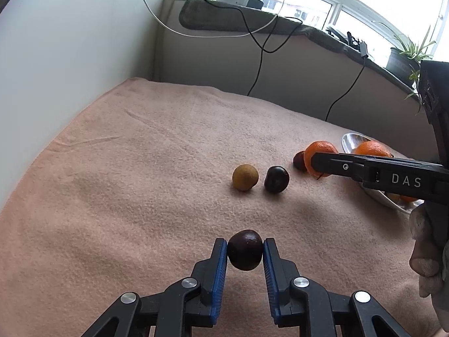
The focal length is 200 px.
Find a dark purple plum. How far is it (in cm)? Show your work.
Pixel: (245, 250)
Edges: (245, 229), (245, 271)
Apparent span = 271 - 229 = 42 px
True span ≈ 2.5 cm
Distance = focal length * true span / apparent span = 200 * 2.5 / 42 = 11.9 cm
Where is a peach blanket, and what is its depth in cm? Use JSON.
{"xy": [134, 177], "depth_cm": 16.7}
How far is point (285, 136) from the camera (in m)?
0.289
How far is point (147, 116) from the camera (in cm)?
23.8
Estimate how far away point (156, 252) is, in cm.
12.8
